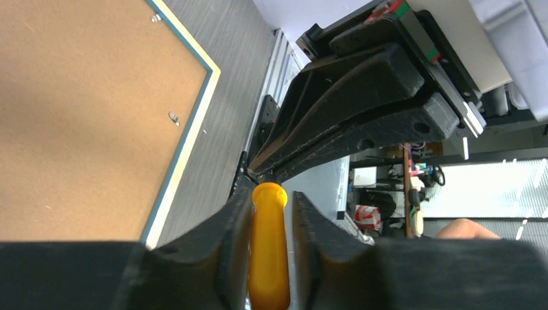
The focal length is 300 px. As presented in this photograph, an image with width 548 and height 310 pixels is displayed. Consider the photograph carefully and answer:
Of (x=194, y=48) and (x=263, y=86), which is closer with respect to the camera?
(x=194, y=48)

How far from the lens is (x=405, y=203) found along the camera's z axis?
8.410 feet

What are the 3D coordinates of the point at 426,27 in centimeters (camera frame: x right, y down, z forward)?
(6.3, -5.2, 12.1)

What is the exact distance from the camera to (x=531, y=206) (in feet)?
10.642

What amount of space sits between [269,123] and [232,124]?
111 millimetres

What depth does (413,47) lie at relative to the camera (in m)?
0.121

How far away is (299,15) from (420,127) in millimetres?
652

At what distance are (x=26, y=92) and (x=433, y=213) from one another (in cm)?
403.9

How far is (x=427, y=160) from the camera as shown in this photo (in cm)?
307.4

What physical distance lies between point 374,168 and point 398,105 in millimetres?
3560

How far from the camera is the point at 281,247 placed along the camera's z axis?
0.102m

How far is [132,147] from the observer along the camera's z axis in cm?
35.6

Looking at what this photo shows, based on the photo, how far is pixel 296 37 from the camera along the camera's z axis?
2.520 feet

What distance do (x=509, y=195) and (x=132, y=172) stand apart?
416.9 cm

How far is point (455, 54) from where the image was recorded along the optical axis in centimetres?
12.3

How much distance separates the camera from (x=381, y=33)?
0.409ft

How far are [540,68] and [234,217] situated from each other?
0.317 feet

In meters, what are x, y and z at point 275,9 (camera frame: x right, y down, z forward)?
(0.003, -0.343, 0.697)

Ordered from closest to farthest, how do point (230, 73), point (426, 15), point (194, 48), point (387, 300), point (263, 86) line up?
point (387, 300) < point (426, 15) < point (194, 48) < point (230, 73) < point (263, 86)

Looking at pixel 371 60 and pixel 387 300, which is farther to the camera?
pixel 371 60

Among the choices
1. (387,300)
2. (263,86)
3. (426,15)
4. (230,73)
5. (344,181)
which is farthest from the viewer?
(344,181)

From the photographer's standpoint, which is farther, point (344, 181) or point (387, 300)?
point (344, 181)

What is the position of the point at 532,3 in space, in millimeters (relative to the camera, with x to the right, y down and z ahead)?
(63, -37, 71)
